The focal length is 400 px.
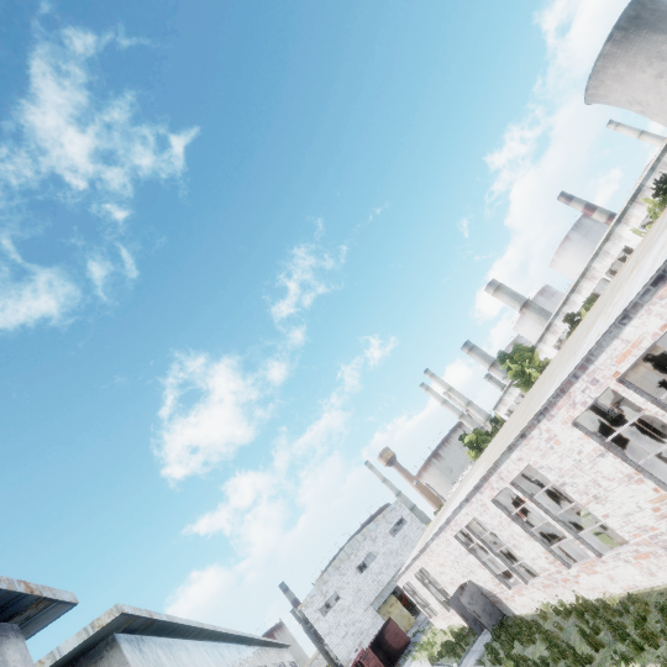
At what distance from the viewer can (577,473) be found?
10106 millimetres

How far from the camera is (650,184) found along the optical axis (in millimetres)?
33117

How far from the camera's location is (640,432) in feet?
66.6

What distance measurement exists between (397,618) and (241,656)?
4042cm

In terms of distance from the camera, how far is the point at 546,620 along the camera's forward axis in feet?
47.7

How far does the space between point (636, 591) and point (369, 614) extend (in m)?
45.5

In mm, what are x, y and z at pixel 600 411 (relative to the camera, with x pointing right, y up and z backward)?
(16363, -4867, -23127)

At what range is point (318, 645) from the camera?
164 ft

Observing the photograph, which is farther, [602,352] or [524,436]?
[524,436]

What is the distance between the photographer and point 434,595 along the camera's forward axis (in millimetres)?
26968

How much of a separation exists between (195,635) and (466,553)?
13.3 metres

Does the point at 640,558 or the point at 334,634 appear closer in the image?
the point at 640,558

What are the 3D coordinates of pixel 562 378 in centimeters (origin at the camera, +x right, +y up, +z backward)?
(541, -109, -899)

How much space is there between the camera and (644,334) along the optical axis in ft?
22.9

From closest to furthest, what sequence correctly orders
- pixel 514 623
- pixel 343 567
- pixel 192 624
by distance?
pixel 192 624, pixel 514 623, pixel 343 567

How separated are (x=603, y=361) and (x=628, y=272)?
3.35 meters

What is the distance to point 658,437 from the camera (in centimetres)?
1797

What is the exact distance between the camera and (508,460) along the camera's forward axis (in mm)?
12080

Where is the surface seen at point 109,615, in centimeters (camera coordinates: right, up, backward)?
(-363, -463, -645)

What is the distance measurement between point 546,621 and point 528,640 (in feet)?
3.29

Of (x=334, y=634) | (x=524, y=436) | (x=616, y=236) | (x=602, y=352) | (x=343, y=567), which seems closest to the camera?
(x=602, y=352)

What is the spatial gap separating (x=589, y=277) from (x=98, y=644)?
4785 centimetres

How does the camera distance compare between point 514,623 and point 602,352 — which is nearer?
point 602,352
